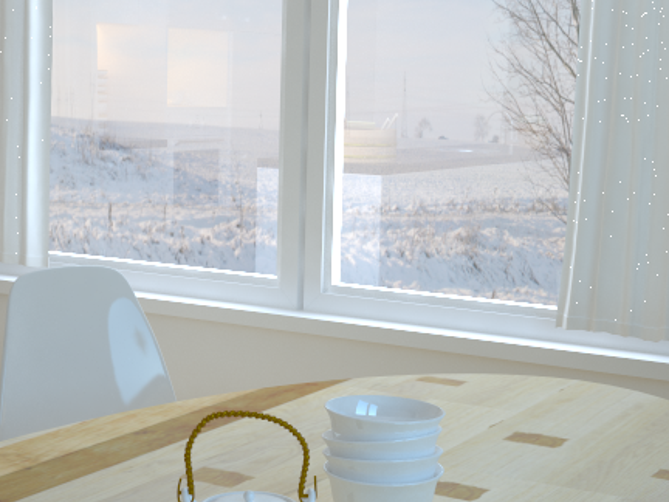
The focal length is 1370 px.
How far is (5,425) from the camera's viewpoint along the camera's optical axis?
2.62 meters

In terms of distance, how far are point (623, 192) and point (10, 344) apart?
1.79m

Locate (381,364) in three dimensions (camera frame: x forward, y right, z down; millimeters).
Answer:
(4249, 147, 352)

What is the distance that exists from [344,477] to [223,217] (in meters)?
2.98

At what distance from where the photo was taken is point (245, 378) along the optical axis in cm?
451

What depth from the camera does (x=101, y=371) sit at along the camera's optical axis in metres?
2.80

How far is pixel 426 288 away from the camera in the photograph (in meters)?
4.25

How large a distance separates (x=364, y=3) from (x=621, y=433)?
232 centimetres

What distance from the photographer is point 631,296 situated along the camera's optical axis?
3.69 metres

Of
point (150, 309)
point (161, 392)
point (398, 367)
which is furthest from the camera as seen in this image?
point (150, 309)

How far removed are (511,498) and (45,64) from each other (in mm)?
3291

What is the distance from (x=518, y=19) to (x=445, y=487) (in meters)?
2.36

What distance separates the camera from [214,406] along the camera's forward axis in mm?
2361

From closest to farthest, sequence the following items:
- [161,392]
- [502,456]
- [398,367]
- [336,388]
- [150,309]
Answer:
[502,456], [336,388], [161,392], [398,367], [150,309]

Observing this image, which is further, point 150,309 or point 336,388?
point 150,309

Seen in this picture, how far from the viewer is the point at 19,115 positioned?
190 inches

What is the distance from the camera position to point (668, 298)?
3.62m

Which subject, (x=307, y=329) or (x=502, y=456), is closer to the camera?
(x=502, y=456)

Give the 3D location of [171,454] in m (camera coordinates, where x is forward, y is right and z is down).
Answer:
(2.06, -0.24, 0.30)

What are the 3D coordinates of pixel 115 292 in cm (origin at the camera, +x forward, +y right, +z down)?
(283, -45, 8)

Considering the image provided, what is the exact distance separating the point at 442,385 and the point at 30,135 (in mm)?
2604

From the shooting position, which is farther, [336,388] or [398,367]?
[398,367]

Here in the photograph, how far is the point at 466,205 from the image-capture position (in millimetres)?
4154
